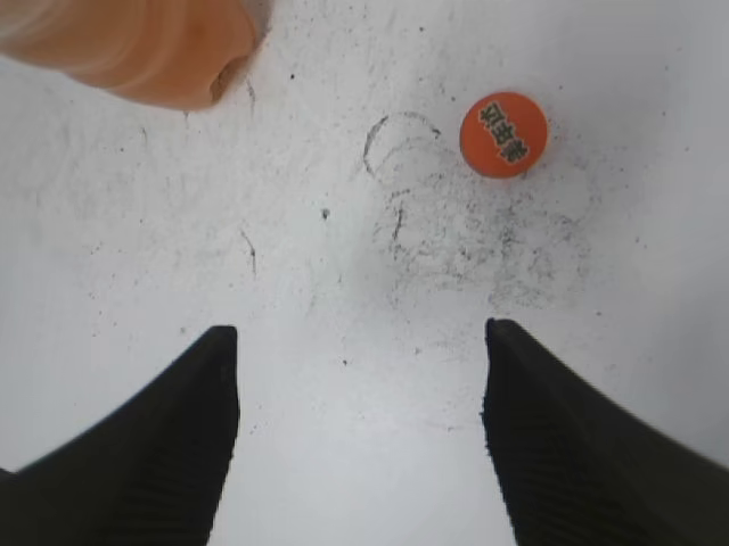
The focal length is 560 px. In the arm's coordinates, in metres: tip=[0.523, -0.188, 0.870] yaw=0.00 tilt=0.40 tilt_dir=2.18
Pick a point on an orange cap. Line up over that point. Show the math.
Orange cap: at (504, 134)
Spot straight below the gripper: (414, 296)
Gap right in the picture ~ 0.030 m
Gap up in the picture ~ 0.058 m
Picture right, in the arm's axes = (cos(yaw), sin(yaw)) = (cos(0.00), sin(0.00)) = (1.000, 0.000)
Picture up, in the arm's axes = (-sin(yaw), cos(yaw)) = (0.000, 1.000)
Move = gap right * picture right + gap up * picture up = 0.030 * (1.000, 0.000) + 0.058 * (0.000, 1.000) = (0.030, 0.058) m
New position = tip + move = (0.523, -0.188) + (0.030, 0.058) = (0.553, -0.130) m
Length of the move = sqrt(0.030**2 + 0.058**2) = 0.065 m
Already lined up (within 0.02 m)? 0.065 >= 0.02, so no
